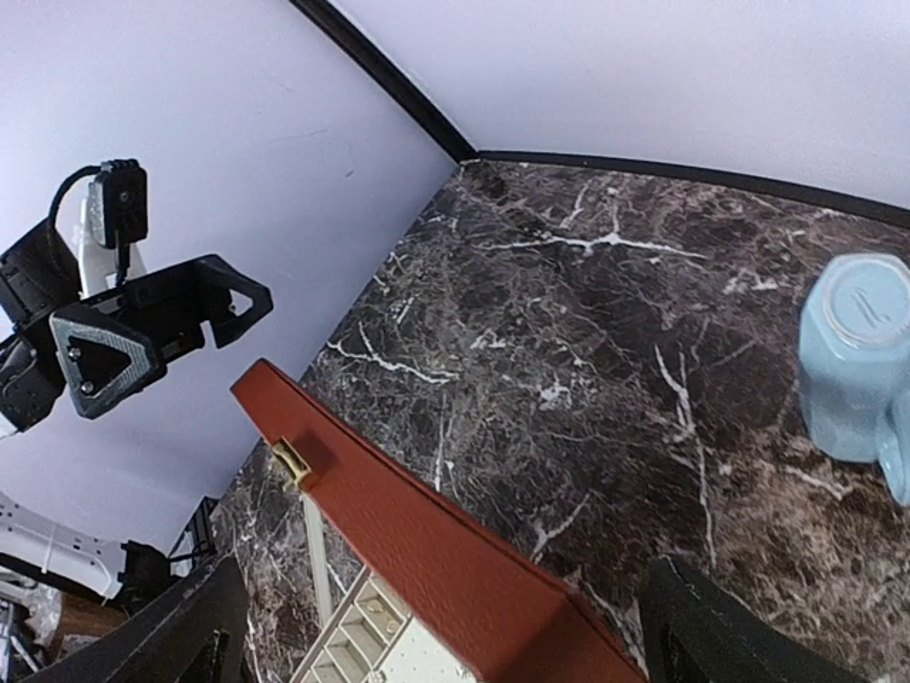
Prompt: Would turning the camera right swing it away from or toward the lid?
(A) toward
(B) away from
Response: (A) toward

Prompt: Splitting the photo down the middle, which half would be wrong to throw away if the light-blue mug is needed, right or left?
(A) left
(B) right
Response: (B) right

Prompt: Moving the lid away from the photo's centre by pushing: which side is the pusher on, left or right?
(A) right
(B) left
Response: (B) left

